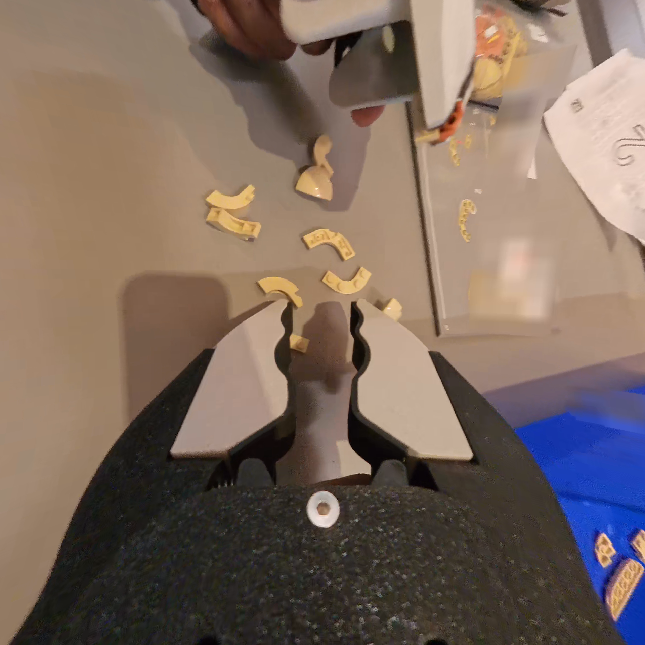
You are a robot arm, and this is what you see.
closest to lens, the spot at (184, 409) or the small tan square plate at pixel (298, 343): spot at (184, 409)
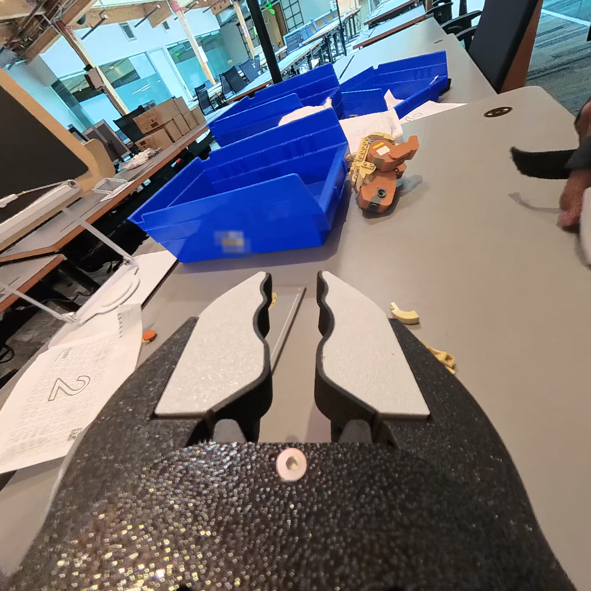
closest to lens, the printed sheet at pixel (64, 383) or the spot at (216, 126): printed sheet at pixel (64, 383)
